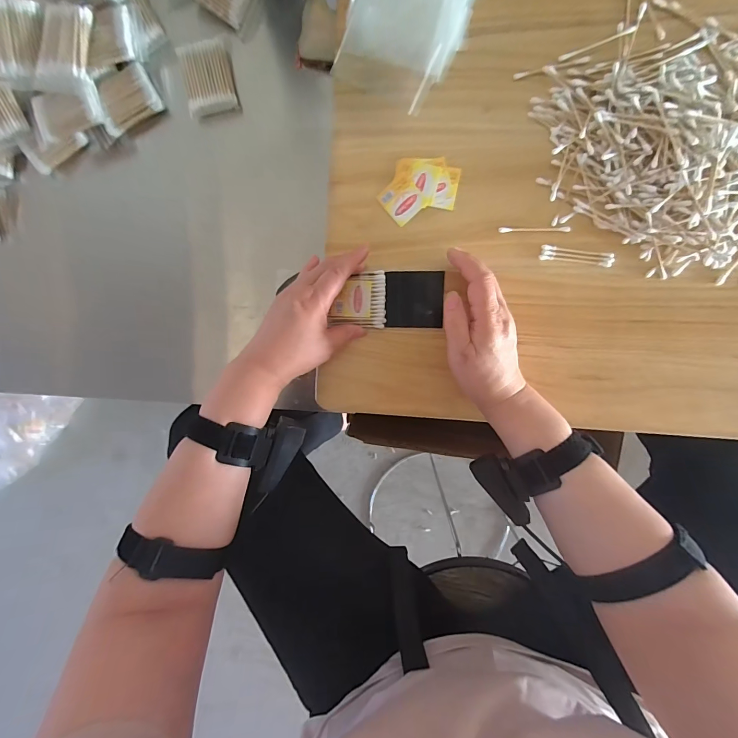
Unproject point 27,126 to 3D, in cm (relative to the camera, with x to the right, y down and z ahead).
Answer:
(-40.9, -29.1, 43.3)

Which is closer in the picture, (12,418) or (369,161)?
(369,161)

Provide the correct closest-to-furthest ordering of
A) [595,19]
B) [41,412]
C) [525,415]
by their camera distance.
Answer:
[525,415]
[595,19]
[41,412]

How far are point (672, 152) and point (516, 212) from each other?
0.479ft

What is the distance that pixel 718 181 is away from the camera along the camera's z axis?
13.65 inches

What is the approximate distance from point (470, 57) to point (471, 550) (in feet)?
3.16

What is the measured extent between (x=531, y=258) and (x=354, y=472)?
2.268 ft

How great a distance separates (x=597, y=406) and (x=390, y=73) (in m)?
0.41

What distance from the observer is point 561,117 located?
36.4 cm

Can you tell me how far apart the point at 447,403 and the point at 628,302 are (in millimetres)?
217

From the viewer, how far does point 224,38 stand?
17.07 inches

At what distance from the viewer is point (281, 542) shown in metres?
0.50

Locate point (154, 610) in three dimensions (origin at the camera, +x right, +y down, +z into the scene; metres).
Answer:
(-0.154, 0.174, 0.259)

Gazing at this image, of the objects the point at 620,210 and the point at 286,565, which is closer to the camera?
the point at 620,210

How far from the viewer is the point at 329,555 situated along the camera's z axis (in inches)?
21.70

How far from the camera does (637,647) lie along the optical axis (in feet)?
0.88

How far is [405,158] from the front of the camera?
385 mm

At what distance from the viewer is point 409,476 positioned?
91.8cm

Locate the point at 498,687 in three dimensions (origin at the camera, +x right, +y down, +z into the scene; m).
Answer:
(0.095, 0.234, 0.265)

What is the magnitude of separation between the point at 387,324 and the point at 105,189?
0.45 m

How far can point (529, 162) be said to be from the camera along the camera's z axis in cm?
37.5

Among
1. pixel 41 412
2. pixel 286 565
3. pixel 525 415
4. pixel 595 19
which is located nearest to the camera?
pixel 525 415

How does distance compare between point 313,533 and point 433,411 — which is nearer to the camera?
point 433,411
